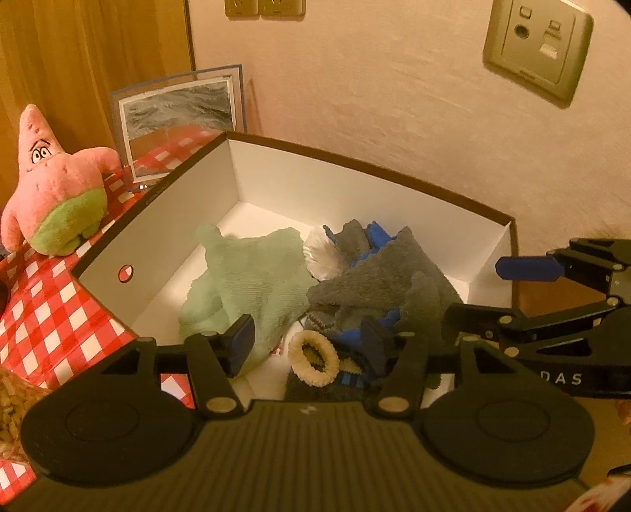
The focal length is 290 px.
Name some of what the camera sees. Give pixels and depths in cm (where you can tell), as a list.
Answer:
- box [165, 220]: 29.4 cm
- checked counter [43, 315]

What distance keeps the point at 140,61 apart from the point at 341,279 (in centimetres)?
52.0

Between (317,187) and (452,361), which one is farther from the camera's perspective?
(317,187)

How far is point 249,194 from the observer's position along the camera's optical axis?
1.317 ft

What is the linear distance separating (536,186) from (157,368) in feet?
0.998

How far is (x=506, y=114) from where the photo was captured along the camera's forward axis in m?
0.194

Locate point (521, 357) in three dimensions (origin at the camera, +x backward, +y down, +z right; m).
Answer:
(-0.092, 0.045, 0.089)

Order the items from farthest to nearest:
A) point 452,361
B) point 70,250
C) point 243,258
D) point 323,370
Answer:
point 70,250 → point 243,258 → point 323,370 → point 452,361

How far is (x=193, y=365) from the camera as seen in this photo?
7.7 centimetres

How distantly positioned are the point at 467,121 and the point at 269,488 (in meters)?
0.294

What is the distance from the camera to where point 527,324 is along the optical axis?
0.108 meters

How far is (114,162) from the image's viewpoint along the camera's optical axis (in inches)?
15.31

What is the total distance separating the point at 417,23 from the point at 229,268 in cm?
29.7

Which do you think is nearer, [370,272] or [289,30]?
[370,272]

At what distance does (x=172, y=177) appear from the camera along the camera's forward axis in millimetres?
283

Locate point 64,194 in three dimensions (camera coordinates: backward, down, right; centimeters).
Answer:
(-30.1, -7.6, -34.1)

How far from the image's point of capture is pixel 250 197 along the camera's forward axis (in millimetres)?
405

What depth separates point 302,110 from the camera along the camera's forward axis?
37.6 cm
